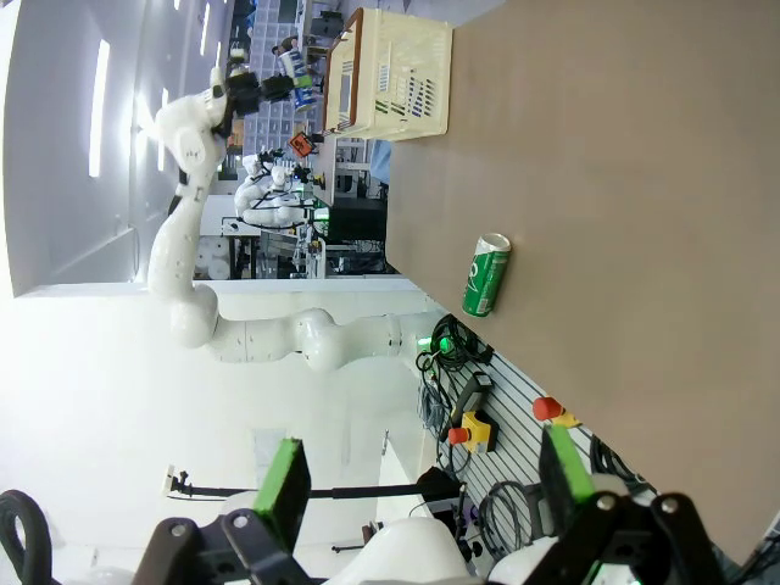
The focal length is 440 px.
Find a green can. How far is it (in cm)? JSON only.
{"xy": [491, 256], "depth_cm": 66.2}
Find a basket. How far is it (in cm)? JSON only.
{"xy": [388, 60], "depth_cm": 78.4}
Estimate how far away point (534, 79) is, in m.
0.571
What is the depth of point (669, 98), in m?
0.352
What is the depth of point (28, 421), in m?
1.717
